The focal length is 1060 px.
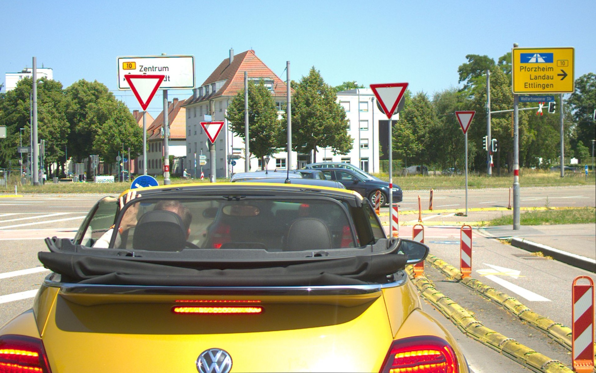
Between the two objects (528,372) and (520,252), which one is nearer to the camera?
(528,372)

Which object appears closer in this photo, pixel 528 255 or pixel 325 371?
pixel 325 371

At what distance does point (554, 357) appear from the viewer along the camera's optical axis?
8798 mm

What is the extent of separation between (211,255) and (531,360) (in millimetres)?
4430

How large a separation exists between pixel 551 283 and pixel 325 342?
11.7 m

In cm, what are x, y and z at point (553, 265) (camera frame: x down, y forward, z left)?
(133, 1710, -414)

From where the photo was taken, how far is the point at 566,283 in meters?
14.6

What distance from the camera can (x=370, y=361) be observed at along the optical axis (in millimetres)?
3386

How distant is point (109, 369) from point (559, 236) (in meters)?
20.8

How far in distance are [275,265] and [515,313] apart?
7427 mm

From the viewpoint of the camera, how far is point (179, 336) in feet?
11.2

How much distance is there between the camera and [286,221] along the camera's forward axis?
464 centimetres

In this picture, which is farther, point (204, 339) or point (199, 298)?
point (199, 298)

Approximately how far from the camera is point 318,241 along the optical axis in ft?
15.1

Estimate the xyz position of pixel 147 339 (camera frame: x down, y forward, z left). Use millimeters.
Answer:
(502, 3432, 479)

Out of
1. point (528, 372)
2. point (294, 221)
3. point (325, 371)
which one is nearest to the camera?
point (325, 371)

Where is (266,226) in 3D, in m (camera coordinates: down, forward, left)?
(0.19, 4.66, 0.13)

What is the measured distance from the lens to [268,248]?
4576 mm

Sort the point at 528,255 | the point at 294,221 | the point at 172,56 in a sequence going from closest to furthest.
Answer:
the point at 294,221 < the point at 528,255 < the point at 172,56

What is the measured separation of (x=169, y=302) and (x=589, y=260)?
47.5 ft

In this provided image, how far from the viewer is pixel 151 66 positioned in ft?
83.3

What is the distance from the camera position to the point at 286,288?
3.65 m

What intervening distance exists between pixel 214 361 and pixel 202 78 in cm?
2254
